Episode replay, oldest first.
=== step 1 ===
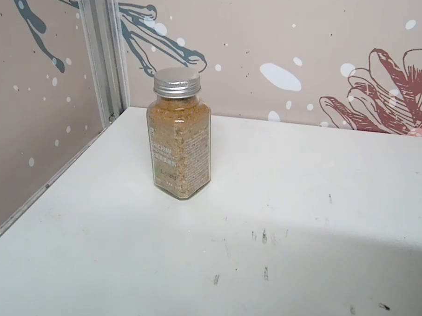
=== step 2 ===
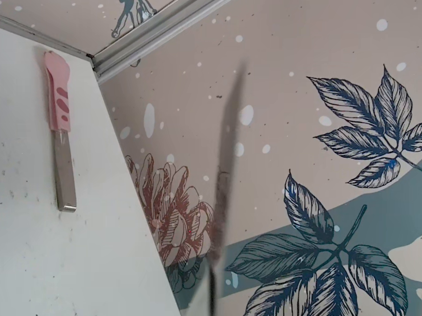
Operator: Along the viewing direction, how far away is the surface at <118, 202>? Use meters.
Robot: Approximately 0.518 meters
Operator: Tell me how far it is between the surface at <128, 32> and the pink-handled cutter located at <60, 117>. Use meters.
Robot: Approximately 0.272 meters
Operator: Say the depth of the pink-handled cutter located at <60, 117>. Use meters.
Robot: Approximately 0.433 meters
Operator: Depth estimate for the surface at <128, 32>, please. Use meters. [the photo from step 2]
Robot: Approximately 0.627 meters
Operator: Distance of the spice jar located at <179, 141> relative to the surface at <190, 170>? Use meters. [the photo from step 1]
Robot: Approximately 0.034 meters
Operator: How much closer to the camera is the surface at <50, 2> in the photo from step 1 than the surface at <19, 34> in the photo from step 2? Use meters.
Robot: 0.067 meters
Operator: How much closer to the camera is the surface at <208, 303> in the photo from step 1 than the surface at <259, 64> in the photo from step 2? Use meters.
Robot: 0.345 meters
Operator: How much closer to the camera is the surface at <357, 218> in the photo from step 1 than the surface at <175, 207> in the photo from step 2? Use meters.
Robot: 0.336 meters
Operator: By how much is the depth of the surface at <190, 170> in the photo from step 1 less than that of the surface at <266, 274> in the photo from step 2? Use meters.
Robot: 0.279 meters
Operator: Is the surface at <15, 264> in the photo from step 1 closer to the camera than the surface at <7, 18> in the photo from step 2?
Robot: Yep
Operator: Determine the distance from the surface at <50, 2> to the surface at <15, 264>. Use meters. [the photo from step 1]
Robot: Approximately 0.306 meters
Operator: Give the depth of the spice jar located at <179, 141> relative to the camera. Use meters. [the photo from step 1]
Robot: Approximately 0.287 meters
